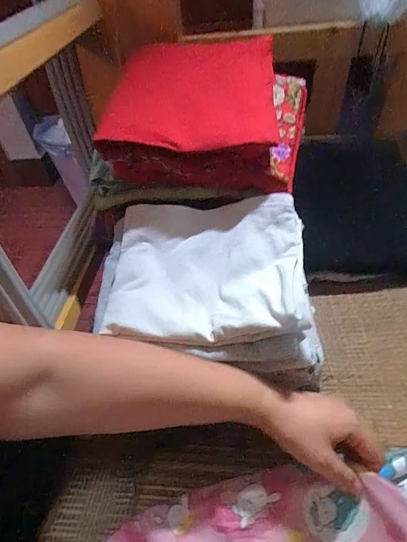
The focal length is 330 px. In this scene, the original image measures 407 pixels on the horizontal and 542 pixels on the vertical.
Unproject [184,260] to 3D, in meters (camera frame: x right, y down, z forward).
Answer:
(-0.023, -0.012, 0.399)

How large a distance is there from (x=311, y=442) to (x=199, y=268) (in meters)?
0.208

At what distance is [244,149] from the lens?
380mm

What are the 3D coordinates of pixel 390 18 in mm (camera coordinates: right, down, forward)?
(285, -383, 506)

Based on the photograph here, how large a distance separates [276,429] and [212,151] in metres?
0.301

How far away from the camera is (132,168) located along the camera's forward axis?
42.5 centimetres

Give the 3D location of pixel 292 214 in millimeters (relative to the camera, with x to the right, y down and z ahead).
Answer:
(102, -66, 383)

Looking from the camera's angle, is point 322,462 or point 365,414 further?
point 365,414

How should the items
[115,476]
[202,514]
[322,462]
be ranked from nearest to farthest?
[322,462] < [202,514] < [115,476]

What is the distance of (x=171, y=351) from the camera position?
1.058ft

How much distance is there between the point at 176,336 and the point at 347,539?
0.769ft

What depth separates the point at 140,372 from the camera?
0.301 meters

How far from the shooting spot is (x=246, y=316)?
32.1 cm

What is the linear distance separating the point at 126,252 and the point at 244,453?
26.7cm

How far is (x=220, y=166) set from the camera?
403mm

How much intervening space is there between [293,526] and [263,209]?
1.052ft

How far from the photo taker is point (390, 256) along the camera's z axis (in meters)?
0.516

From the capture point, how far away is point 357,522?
29.4cm

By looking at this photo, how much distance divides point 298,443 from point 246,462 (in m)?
0.100

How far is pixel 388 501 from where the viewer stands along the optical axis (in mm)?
290

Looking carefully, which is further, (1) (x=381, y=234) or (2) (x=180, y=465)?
(1) (x=381, y=234)

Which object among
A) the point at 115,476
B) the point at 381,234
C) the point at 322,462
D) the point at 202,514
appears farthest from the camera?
the point at 381,234

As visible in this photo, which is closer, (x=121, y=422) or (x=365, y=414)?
(x=121, y=422)
